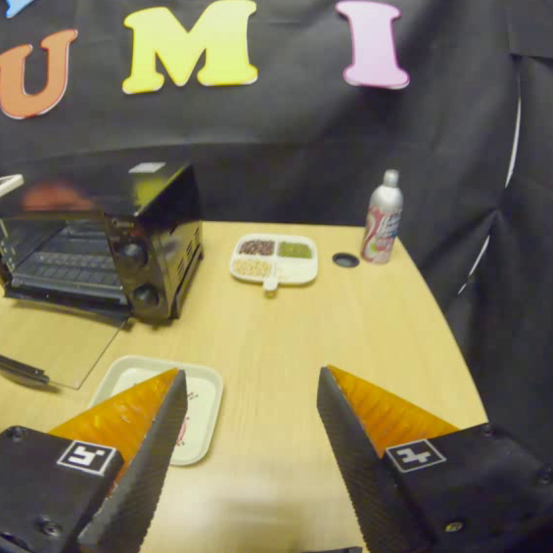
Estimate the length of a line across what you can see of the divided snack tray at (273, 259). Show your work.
Actual span ~ 16.1 cm
Opposite edges: (229, 262), (317, 262)
Span in the image = 317 - 229 = 88 px
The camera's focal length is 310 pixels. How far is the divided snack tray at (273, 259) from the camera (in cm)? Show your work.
Distance from the camera = focal length * actual span / span in the image = 310 * 16.1 / 88 = 56.7 cm
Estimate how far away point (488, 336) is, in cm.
66.6
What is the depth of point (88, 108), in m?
0.678
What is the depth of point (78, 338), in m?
0.409
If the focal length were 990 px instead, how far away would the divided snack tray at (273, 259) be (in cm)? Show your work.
Distance from the camera = focal length * actual span / span in the image = 990 * 16.1 / 88 = 181.1 cm
